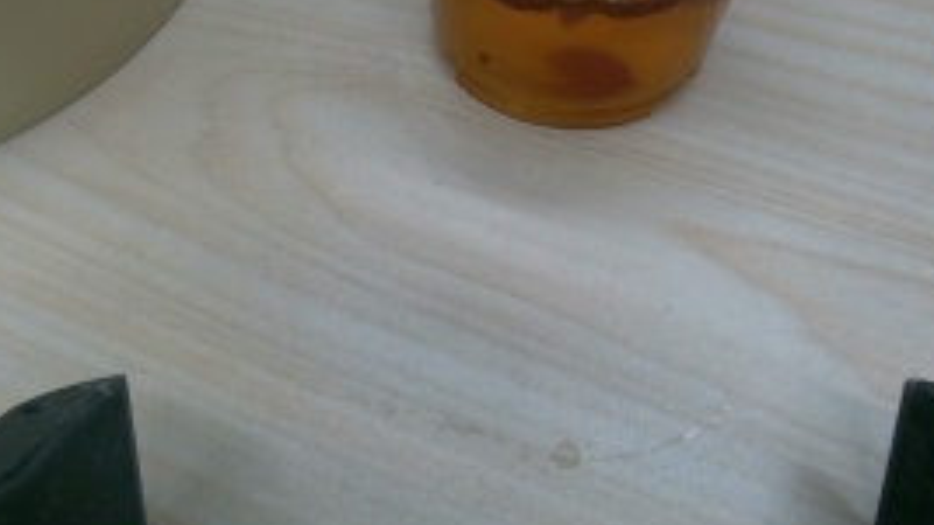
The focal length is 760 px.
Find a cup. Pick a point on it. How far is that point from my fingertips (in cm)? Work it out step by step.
Where the fingertips would meet: pixel (499, 411), depth ≈ 11.2 cm
Cup: pixel (578, 15), depth ≈ 10.6 cm
Ahead = object depth - fingertip depth = 10.6 - 11.2 = -0.6 cm
Right of the fingertips ≈ 1.1 cm
Down from the fingertips ≈ -5.6 cm
Straight-line distance = √(ahead² + right² + down²) = √((-0.6)² + 1.1² + (-5.6)²) = 5.7 cm
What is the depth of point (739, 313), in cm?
11.0
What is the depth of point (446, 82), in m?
0.131
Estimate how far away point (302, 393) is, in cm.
10.5
